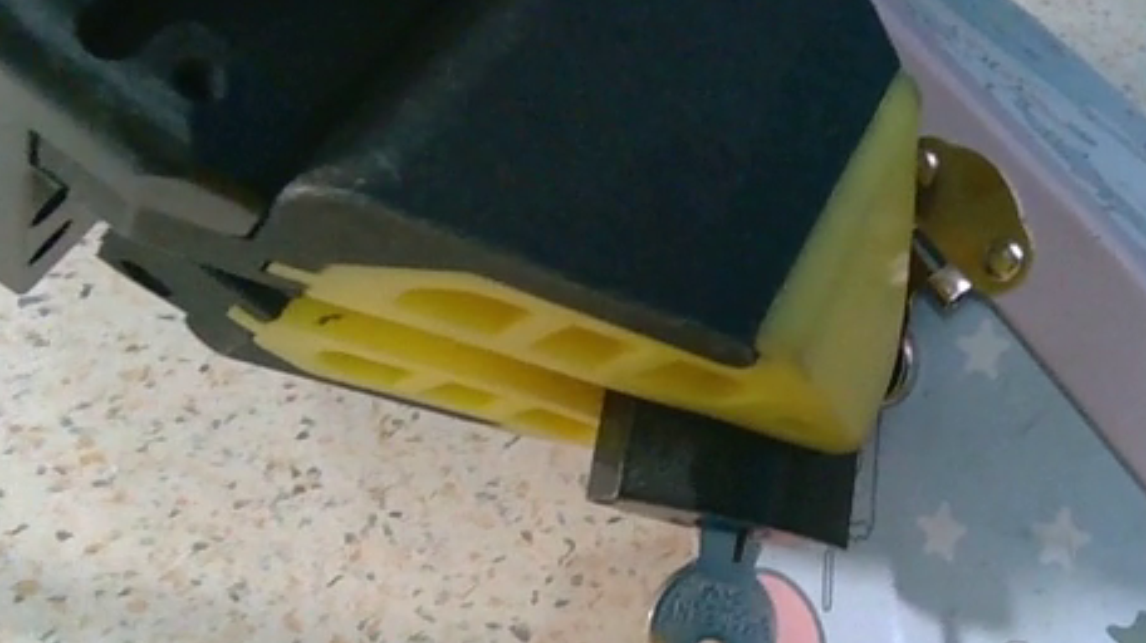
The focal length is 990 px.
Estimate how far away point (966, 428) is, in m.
0.120
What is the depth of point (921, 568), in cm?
12.2
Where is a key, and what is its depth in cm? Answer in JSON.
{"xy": [709, 601], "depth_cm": 10.8}
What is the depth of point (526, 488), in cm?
20.8
